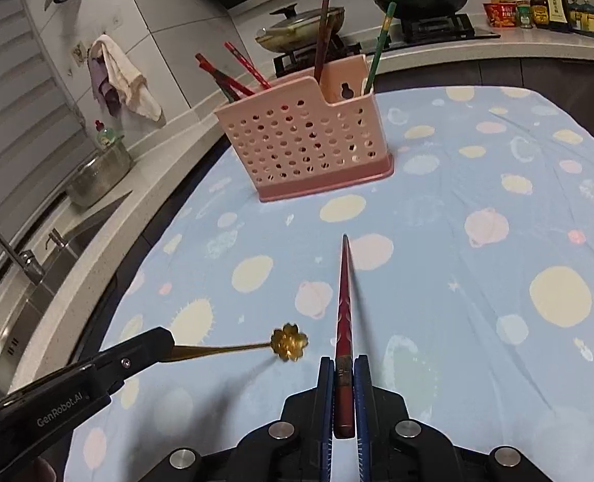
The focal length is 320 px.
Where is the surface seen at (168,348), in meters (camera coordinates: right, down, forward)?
(-0.080, 0.061, 0.175)

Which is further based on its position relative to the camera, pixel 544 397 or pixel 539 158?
pixel 539 158

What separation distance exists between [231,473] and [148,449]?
236 mm

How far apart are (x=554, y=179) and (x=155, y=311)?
477 millimetres

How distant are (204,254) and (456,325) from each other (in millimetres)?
307

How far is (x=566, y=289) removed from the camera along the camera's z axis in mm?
171

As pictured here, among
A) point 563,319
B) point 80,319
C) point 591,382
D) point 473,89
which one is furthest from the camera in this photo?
point 473,89

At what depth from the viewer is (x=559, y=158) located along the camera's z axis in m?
0.275

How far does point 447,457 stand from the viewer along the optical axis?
55 millimetres

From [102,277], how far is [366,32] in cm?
126.3

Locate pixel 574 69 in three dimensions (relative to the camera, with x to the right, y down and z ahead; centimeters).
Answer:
(69.7, -51.3, 52.2)

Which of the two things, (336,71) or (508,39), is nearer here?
(336,71)

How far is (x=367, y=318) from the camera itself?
0.231m

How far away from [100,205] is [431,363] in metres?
0.891

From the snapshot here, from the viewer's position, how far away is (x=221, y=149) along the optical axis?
78.1 centimetres

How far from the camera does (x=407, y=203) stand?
314 millimetres

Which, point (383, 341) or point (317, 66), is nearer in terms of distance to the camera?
point (383, 341)

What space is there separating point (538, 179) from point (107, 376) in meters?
0.393

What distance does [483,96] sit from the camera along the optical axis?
45.1 centimetres

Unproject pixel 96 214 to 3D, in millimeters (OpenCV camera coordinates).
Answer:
(-521, -87, 712)

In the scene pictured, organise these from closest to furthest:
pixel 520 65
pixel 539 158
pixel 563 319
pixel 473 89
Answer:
1. pixel 563 319
2. pixel 539 158
3. pixel 473 89
4. pixel 520 65

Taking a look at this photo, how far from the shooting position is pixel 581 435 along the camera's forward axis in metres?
0.100

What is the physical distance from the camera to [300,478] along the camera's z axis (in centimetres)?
5.9
